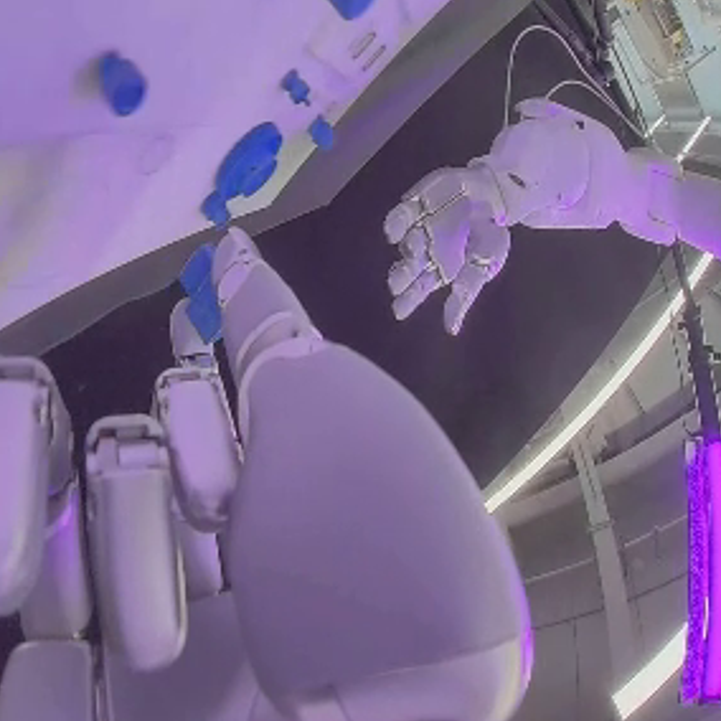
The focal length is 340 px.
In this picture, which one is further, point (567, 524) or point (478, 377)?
point (567, 524)

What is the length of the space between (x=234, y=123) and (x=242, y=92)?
24mm

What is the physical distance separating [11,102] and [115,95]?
0.099 ft

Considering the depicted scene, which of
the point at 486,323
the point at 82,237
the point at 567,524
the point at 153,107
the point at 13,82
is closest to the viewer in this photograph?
the point at 13,82

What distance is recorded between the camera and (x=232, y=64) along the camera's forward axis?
13.6cm

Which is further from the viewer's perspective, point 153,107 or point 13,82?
point 153,107

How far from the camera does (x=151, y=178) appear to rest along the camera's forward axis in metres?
0.158

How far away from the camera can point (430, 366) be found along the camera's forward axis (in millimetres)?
1181

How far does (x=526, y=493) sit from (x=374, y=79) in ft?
9.525

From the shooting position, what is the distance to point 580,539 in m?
2.371

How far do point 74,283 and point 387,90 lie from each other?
39.4 cm

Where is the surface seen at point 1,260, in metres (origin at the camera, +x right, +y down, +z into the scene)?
(-0.149, -0.038, 0.089)

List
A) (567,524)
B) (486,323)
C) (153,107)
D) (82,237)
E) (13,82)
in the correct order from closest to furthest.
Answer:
(13,82), (153,107), (82,237), (486,323), (567,524)

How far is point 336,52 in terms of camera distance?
0.648 ft

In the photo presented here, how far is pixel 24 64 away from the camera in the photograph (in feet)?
0.152

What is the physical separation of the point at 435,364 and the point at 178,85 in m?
1.122

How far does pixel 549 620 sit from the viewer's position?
2351 millimetres

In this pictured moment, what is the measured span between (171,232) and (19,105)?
0.195 metres

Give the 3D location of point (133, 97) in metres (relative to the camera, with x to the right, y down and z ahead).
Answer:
(-0.061, -0.063, 0.073)

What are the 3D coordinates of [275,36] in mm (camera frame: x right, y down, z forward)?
(-36, -135, 145)

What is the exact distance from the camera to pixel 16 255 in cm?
9.7

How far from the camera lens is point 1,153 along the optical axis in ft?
0.200

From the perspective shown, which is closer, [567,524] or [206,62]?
[206,62]
